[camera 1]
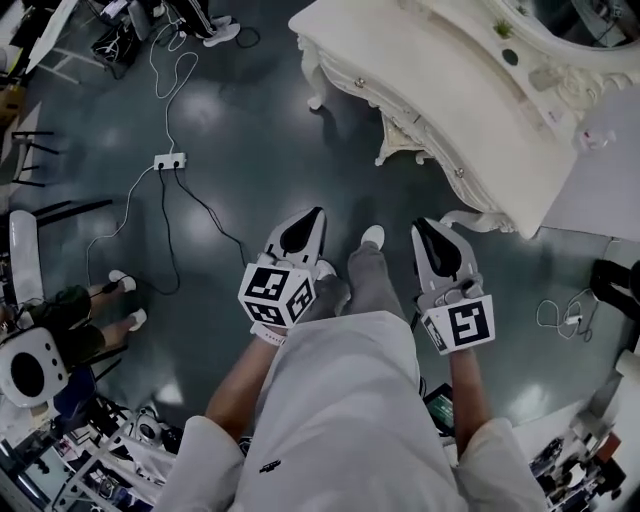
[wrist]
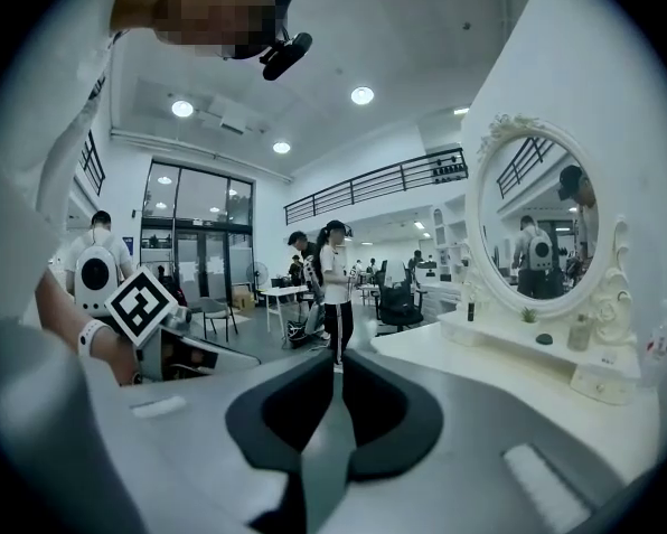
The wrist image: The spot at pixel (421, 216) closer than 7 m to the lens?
Yes.
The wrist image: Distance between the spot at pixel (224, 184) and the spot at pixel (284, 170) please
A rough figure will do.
2.2 m.
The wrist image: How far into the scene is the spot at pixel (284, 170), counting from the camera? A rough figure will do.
5.8 m.
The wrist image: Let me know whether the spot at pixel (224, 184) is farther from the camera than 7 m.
No.
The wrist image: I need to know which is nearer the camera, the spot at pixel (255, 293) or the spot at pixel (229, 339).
The spot at pixel (229, 339).
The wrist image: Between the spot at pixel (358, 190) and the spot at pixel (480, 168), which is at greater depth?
The spot at pixel (358, 190).
